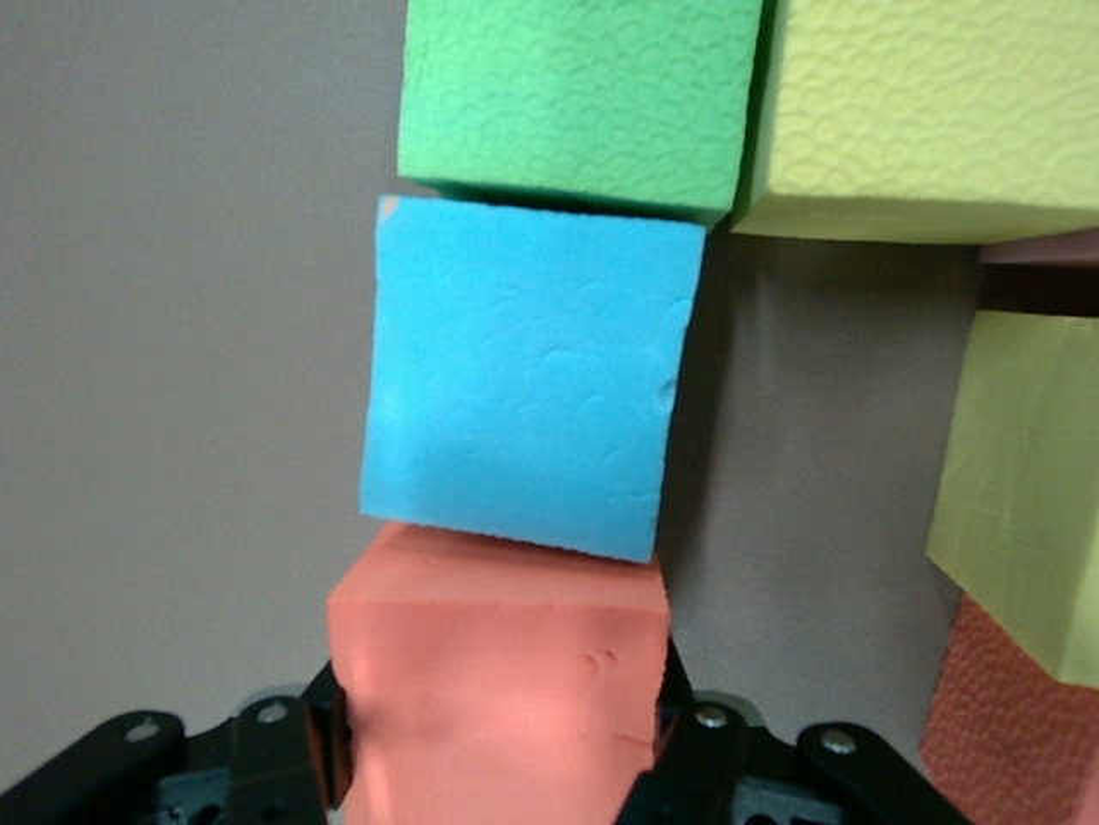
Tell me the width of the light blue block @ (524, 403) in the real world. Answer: 5.7 cm
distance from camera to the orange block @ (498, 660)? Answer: 12.0 cm
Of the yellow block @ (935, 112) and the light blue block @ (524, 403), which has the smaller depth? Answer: the yellow block
